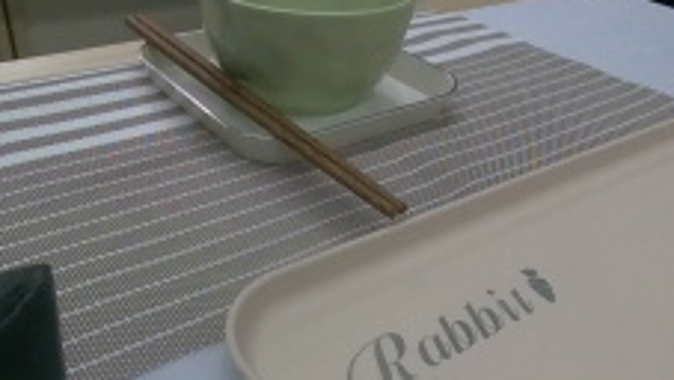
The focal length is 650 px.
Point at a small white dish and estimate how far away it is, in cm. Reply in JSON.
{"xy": [408, 102], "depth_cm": 37.7}
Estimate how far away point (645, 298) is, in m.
0.250
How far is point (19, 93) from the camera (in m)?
0.364
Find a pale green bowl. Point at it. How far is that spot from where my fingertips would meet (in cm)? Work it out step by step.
Where the fingertips would meet: pixel (364, 286), depth ≈ 11.4 cm
Pale green bowl: pixel (307, 28), depth ≈ 30.3 cm
Forward = object depth − fingertip depth = 30.3 − 11.4 = 18.9 cm
Right of the fingertips ≈ -1.1 cm
Down from the fingertips ≈ -10.9 cm
Straight-line distance = √(forward² + right² + down²) = √(18.9² + (-1.1)² + (-10.9)²) = 21.8 cm
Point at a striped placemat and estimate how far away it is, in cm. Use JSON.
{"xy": [60, 173], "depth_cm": 30.2}
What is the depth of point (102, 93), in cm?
37.3
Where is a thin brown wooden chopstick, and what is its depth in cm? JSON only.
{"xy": [301, 143], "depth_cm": 29.5}
